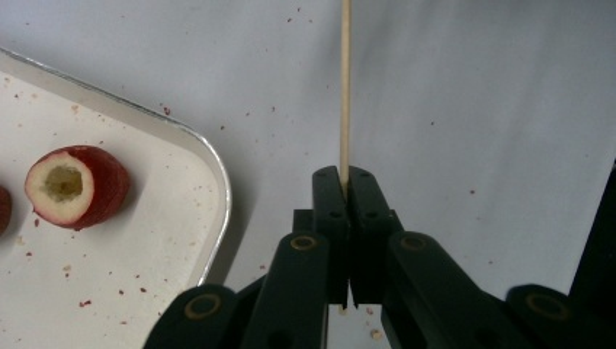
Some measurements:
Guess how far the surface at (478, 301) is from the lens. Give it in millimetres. Roughly 52 millimetres from the viewpoint.
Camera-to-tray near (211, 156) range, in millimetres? I'd estimate 116 millimetres.
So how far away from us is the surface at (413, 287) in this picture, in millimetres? 57 millimetres from the camera.
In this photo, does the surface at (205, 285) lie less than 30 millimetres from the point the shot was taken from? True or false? false
